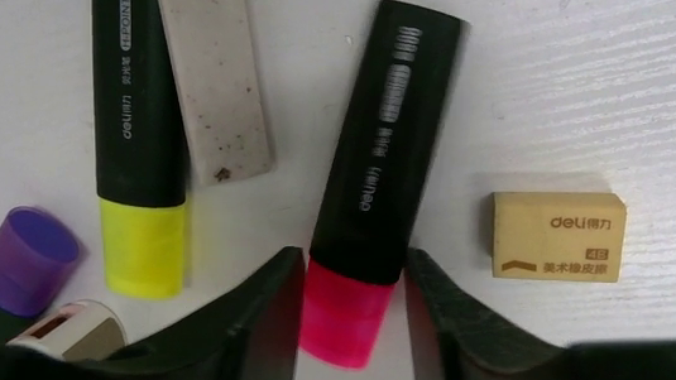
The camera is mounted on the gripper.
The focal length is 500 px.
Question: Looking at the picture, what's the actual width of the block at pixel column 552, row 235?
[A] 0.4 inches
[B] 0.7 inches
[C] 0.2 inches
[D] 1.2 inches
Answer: [D]

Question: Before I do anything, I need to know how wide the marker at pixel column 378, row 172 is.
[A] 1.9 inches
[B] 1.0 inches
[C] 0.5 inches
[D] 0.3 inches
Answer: [B]

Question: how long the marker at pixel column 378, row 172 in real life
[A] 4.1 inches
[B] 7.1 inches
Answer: [A]

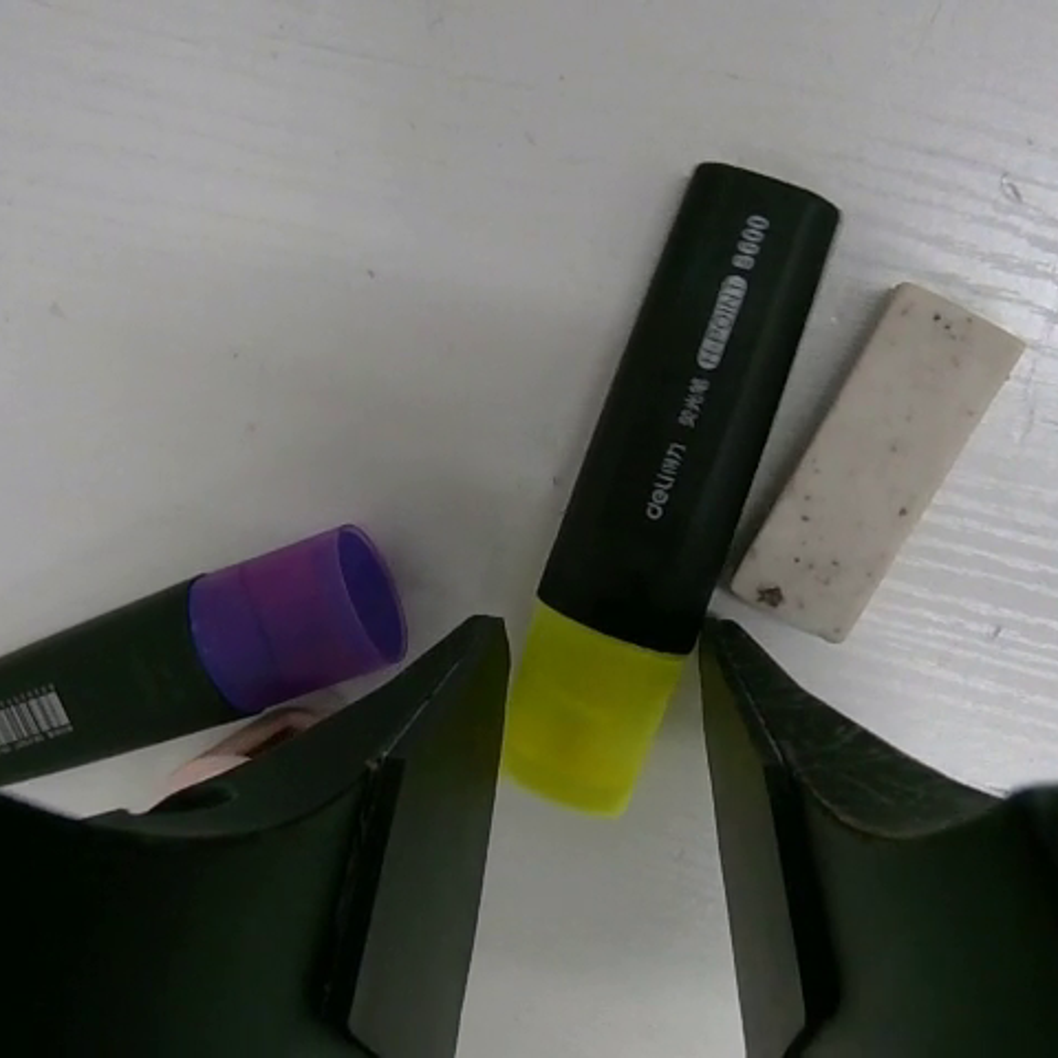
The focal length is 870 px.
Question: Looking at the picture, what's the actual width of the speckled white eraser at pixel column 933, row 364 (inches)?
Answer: 0.7 inches

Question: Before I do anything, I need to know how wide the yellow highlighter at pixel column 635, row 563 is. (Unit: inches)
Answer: 1.0 inches

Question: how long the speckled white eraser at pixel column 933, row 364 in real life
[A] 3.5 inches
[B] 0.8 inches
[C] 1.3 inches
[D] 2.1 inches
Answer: [D]

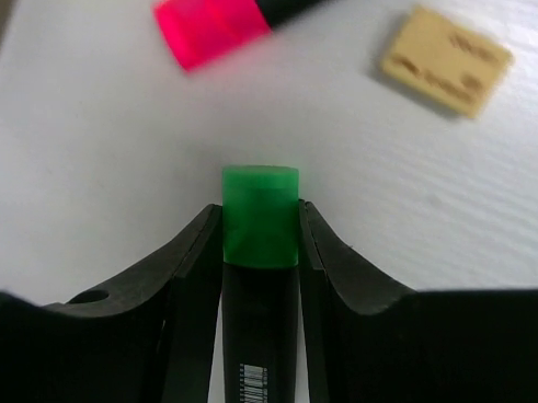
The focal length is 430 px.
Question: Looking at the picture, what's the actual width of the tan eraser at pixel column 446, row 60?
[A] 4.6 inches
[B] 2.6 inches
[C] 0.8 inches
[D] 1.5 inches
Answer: [C]

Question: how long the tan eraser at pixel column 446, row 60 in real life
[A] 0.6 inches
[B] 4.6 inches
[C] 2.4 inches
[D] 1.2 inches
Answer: [D]

